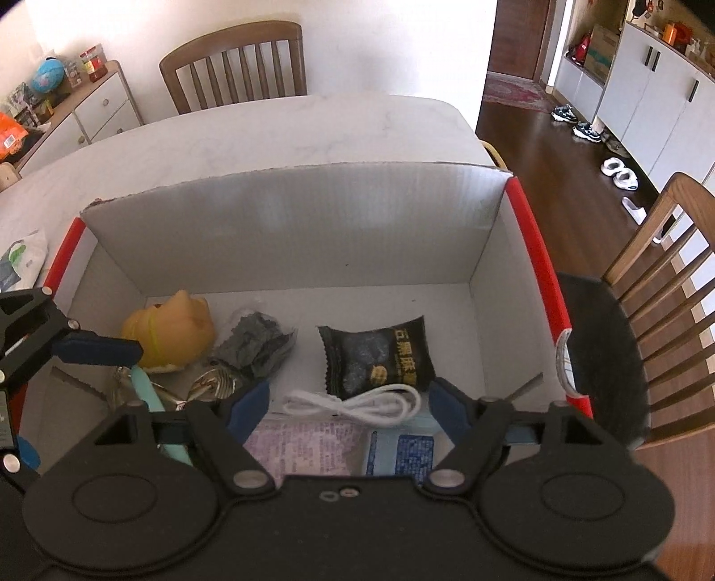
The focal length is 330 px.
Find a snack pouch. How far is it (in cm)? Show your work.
Location: (378, 355)
Opposite edges: (326, 363), (429, 353)
Size in the image = √((429 - 326)² + (363 - 353)²) = 103 px
Real size ≈ 6.0 cm
Distance = focal length × real size / size in the image = 330 × 6.0 / 103 = 19.2 cm
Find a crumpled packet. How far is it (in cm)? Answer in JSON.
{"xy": [256, 341], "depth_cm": 20.1}
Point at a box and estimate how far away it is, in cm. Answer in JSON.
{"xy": [286, 224], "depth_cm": 19.0}
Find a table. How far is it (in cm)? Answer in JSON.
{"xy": [268, 129], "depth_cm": 37.1}
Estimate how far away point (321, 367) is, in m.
0.219
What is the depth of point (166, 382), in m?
0.203
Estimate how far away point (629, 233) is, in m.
1.212
